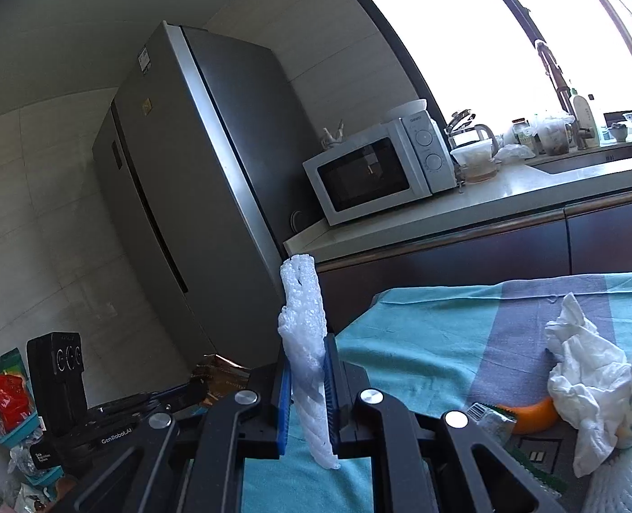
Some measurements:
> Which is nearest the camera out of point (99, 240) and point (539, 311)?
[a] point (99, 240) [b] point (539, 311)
b
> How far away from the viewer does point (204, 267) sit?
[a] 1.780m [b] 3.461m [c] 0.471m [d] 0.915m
d
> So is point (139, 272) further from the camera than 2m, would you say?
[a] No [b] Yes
a
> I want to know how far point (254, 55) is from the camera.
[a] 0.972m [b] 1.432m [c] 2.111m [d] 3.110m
a
